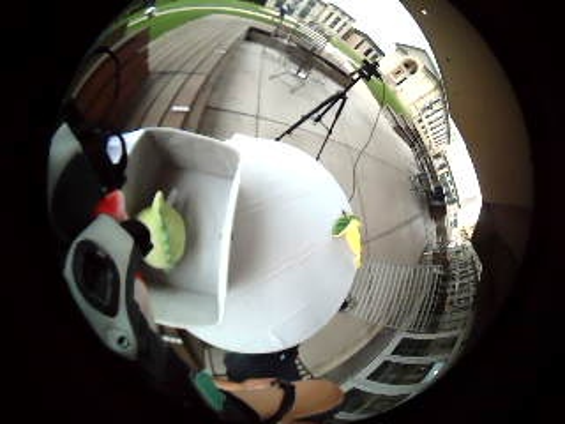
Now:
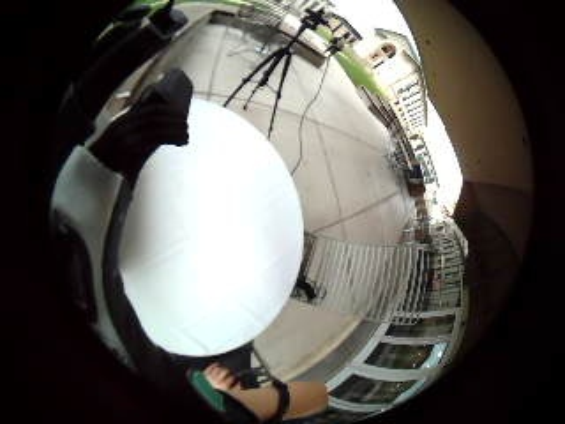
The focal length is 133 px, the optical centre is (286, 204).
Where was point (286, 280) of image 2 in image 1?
[345, 284]
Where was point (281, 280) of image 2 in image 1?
[342, 284]
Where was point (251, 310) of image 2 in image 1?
[322, 306]
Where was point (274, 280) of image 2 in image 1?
[338, 284]
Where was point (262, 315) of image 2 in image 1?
[327, 310]
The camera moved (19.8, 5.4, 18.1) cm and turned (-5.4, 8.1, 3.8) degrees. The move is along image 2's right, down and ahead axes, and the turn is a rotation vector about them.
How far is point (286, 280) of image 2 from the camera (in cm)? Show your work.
In image 1: (345, 284)
Lens distortion: too large to triangulate
Estimated depth: about 37.1 cm
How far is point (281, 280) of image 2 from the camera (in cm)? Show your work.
In image 1: (342, 284)
Lens distortion: too large to triangulate
Estimated depth: about 36.2 cm
